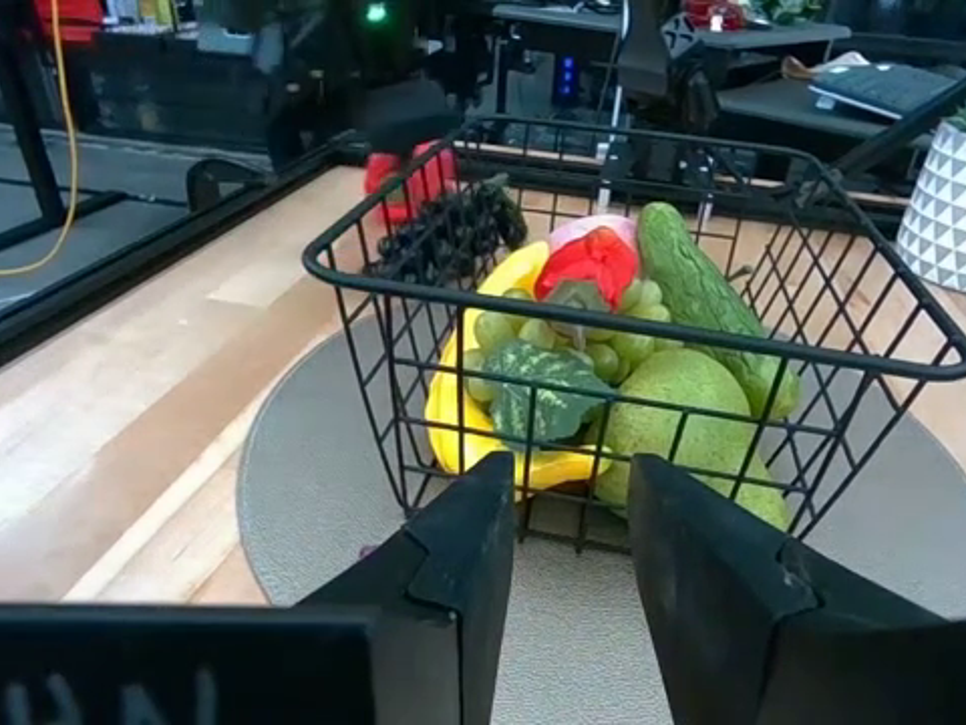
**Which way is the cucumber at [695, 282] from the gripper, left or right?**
Right

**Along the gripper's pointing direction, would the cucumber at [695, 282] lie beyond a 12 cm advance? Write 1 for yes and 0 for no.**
1

